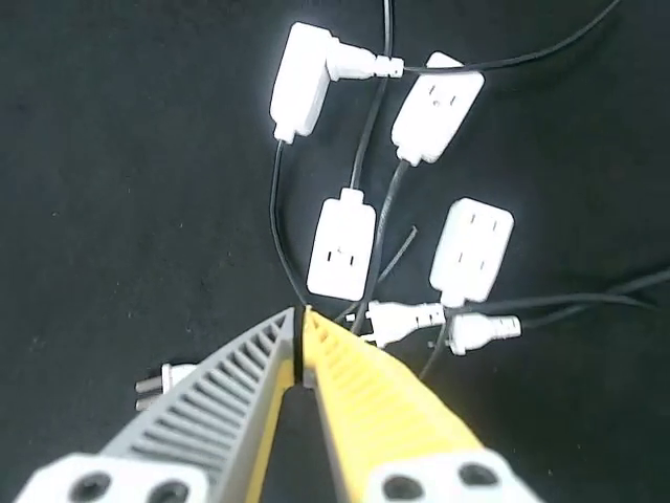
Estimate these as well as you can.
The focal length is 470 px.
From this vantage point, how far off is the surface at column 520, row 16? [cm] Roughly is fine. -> Somewhere near 27 centimetres.
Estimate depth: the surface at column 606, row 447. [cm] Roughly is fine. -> Roughly 27 centimetres from the viewpoint.
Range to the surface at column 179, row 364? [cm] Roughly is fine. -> Somewhere near 27 centimetres.
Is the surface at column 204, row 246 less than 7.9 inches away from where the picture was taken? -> no
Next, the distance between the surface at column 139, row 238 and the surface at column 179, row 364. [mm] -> Approximately 74 millimetres.
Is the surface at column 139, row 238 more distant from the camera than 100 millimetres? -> yes
